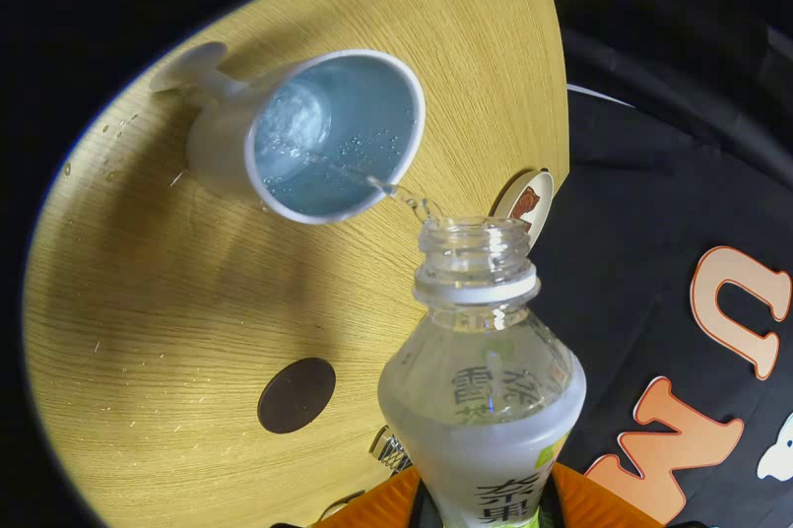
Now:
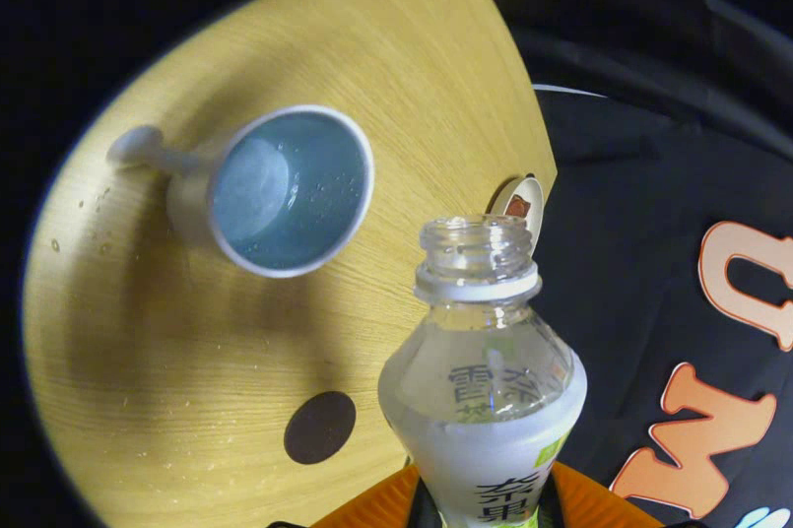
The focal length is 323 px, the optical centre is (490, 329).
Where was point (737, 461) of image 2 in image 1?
[697, 479]
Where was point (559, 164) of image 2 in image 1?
[572, 163]
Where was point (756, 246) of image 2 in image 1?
[750, 275]
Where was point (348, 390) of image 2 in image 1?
[332, 359]
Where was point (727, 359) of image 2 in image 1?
[703, 379]
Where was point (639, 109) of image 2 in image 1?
[663, 125]
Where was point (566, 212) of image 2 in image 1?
[571, 213]
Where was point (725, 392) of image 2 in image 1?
[697, 411]
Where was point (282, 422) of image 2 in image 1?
[259, 385]
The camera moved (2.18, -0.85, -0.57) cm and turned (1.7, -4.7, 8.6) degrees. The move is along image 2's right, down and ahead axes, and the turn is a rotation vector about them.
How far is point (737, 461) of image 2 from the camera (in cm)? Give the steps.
Same point in image 1: (697, 479)
Lens distortion: too large to triangulate
Estimated depth ≈ 46.9 cm
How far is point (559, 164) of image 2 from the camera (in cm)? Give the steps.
Same point in image 1: (572, 163)
Lens distortion: too large to triangulate
Estimated depth ≈ 72.9 cm
